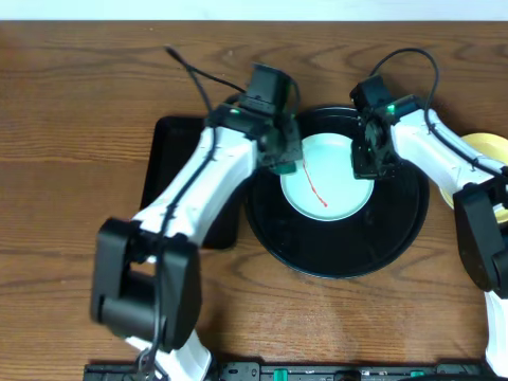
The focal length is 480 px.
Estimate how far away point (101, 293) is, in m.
0.466
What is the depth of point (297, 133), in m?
0.779
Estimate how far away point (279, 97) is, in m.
0.684
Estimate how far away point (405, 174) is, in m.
0.858
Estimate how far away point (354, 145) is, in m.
0.866
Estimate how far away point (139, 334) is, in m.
0.474
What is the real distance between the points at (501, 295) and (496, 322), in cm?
8.8
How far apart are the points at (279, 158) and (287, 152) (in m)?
0.015
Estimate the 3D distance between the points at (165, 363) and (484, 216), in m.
0.400
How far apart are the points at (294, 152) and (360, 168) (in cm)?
13.7
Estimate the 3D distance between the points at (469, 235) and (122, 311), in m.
0.365
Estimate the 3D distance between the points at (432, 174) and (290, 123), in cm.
26.7
